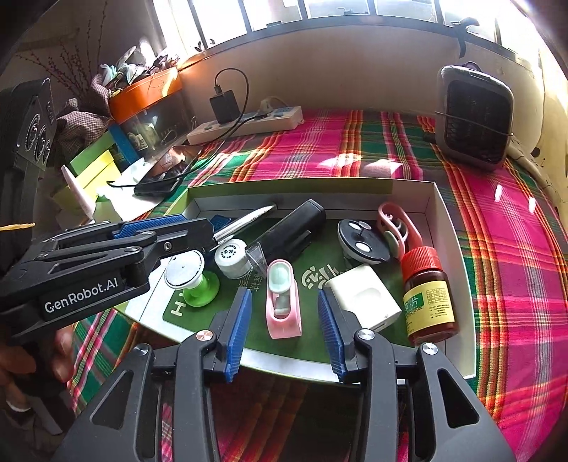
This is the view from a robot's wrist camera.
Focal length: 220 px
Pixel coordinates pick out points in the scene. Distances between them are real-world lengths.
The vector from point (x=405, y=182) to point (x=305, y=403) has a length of 17.4 centimeters.
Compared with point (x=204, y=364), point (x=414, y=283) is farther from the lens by 4.3 centimeters.
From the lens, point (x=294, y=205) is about 20.1 centimeters away.
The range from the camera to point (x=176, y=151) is 36.8 centimeters.
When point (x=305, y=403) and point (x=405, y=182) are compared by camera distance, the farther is point (x=405, y=182).
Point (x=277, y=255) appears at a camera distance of 15.0 centimeters.
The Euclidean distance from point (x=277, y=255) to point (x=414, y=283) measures 9.1 centimeters.
